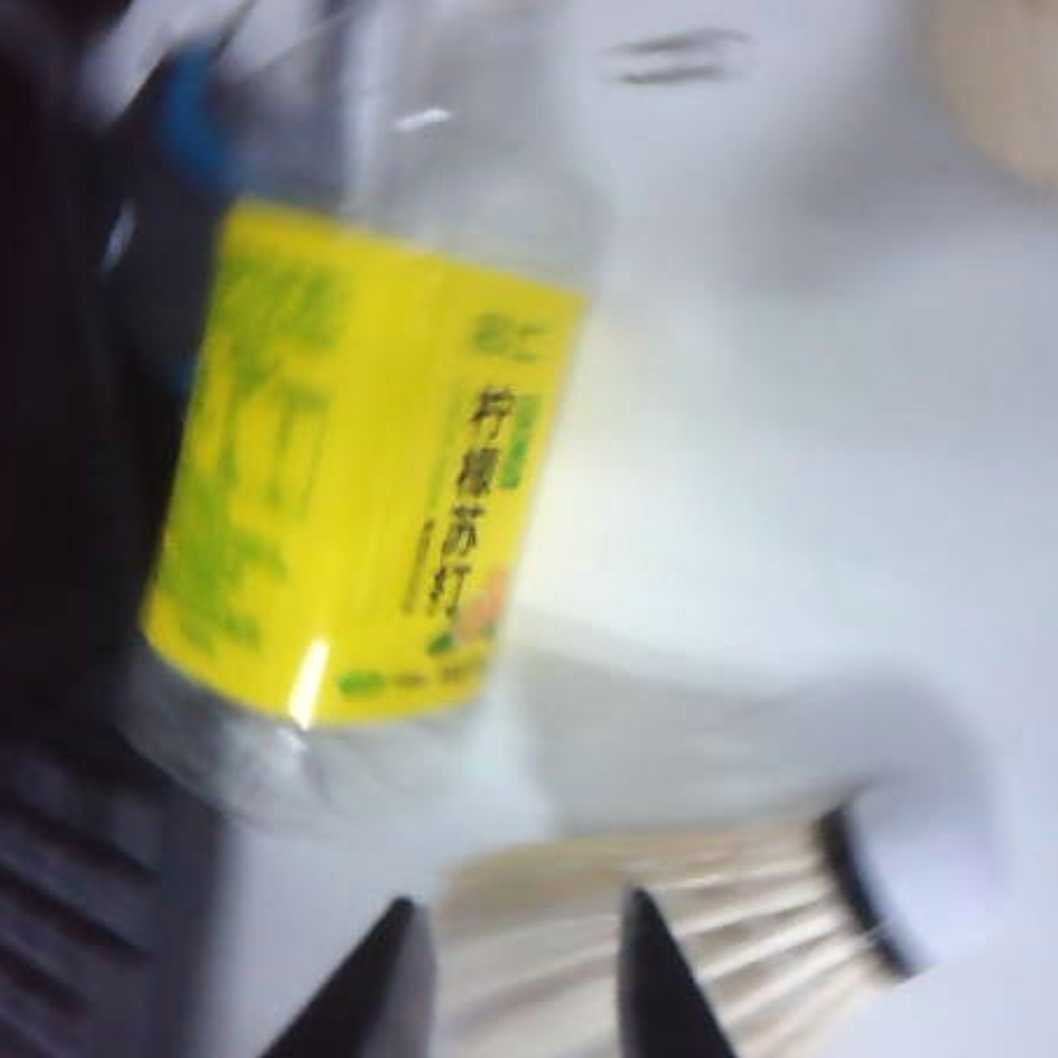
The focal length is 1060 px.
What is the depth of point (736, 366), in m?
0.20
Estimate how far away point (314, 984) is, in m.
0.25
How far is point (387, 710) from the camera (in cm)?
19.0
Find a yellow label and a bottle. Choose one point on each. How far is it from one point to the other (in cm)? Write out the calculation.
Yellow label: pixel (380, 378), depth ≈ 17.3 cm
Bottle: pixel (406, 260), depth ≈ 17.0 cm
Difference across the image ≈ 1.9 cm
Depth difference = 17.3 - 17.0 = 0.3 cm
Total distance = √(difference across the image² + depth difference²) = √(1.9² + 0.3²) = 1.9 cm
